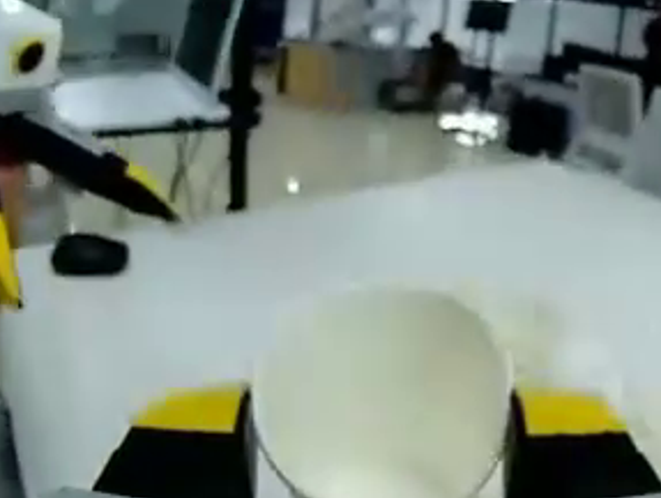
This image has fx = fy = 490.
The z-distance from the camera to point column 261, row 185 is 122.1 in.
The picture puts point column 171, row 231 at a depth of 25.0 in.
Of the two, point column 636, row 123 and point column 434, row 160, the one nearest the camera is point column 636, row 123.
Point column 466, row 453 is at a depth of 3.8 in.
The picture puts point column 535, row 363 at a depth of 13.5 in.
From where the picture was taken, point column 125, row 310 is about 18.3 in away.
